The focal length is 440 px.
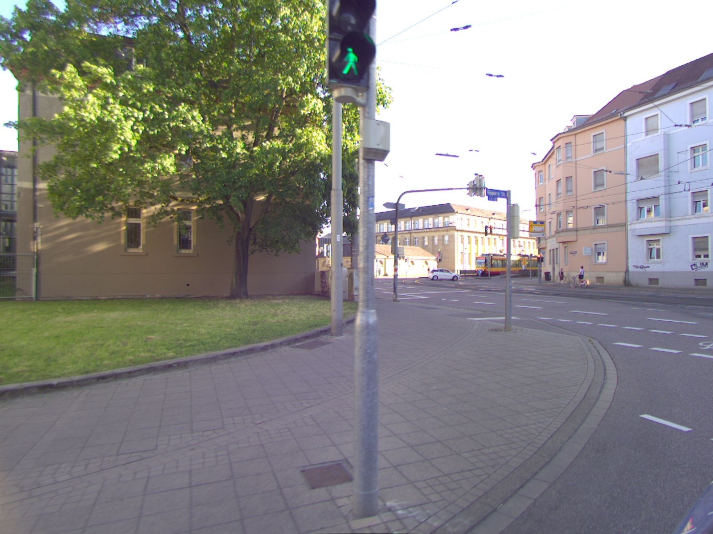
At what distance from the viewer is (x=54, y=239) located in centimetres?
2029

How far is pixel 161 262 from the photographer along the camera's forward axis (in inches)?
858

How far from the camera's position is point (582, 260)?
141ft

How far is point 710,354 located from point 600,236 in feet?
124

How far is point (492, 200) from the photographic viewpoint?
10.9m

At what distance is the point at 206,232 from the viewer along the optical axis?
22530mm

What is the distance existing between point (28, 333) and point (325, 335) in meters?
6.21

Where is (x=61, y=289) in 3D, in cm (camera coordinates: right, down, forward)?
(-1328, 97, 2039)

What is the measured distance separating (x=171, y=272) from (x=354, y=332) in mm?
14758

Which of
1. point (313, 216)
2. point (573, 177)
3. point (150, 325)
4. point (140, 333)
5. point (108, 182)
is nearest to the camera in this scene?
point (140, 333)

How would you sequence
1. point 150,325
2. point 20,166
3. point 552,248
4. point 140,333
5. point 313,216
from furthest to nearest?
1. point 552,248
2. point 20,166
3. point 313,216
4. point 150,325
5. point 140,333

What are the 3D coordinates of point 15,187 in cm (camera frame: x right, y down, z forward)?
(-1482, -334, 1972)

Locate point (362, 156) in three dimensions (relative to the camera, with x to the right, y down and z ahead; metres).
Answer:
(0.04, -0.68, 2.81)

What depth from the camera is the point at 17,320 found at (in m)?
11.6

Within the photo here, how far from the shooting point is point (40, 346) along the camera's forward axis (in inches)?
321

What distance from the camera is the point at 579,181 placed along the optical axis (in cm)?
4301

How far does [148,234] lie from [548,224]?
47873 mm

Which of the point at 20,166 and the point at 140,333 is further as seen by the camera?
the point at 20,166

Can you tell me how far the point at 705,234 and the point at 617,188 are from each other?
8458mm

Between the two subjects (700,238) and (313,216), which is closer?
(313,216)

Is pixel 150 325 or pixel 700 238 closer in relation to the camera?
pixel 150 325

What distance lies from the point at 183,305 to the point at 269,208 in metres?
5.72

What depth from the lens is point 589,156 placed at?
41938 millimetres
